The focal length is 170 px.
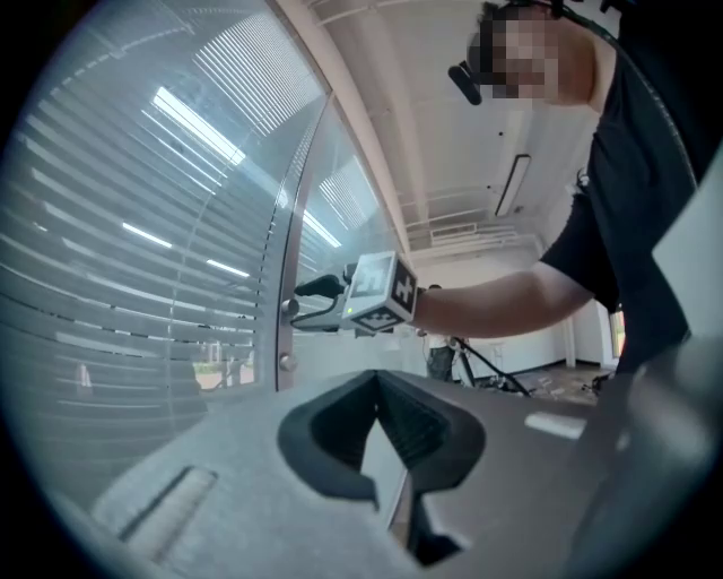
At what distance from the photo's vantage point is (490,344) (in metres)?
2.479

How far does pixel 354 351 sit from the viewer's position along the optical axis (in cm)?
53.4

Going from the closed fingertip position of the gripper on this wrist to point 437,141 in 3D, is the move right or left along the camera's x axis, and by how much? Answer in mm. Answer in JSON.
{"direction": "right", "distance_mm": 927}

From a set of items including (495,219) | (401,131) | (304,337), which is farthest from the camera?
(495,219)

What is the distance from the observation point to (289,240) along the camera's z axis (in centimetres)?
32.5

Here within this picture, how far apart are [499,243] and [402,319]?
357.9cm

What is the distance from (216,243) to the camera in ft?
0.649

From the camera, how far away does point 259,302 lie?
0.838 ft

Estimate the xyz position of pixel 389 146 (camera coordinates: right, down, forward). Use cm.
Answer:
(31.7, -186.6, 186.7)

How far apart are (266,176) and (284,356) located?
352 millimetres

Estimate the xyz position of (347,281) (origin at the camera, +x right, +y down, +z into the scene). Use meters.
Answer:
(-0.027, -0.010, 0.258)

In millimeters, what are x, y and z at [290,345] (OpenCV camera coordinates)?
(-133, 104, 283)

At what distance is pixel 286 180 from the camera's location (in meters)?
0.338

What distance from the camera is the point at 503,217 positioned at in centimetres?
261.8

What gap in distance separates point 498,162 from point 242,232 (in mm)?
3141

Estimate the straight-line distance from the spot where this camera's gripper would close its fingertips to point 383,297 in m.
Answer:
0.079

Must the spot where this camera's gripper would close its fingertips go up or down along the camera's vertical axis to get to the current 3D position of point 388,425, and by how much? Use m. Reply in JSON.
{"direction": "down", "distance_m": 0.030}

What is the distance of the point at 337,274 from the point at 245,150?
30.7 centimetres

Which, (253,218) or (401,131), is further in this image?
(401,131)

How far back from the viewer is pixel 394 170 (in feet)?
7.242

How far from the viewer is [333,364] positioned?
0.422m

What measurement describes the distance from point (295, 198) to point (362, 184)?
722mm

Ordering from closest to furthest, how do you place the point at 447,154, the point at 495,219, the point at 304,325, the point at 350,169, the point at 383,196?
the point at 304,325 → the point at 350,169 → the point at 383,196 → the point at 447,154 → the point at 495,219

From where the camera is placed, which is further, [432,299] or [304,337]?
[304,337]

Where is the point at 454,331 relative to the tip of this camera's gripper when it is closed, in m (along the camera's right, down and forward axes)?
(0.139, 0.020, 0.147)

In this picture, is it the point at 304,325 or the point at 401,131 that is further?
the point at 401,131

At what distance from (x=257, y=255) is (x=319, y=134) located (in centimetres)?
54.1
